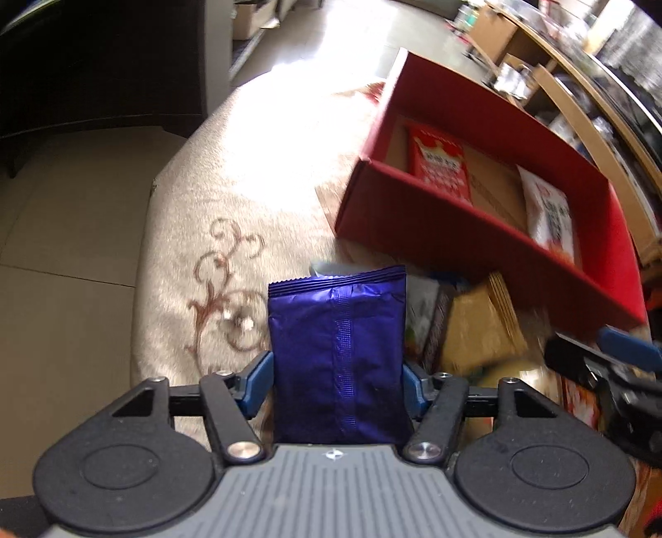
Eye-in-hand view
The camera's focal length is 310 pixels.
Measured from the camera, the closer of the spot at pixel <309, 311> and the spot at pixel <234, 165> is the spot at pixel <309, 311>.
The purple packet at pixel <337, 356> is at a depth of 0.138 m.
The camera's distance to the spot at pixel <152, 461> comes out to 0.049 m.
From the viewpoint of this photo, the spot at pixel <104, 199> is 0.426 m away.
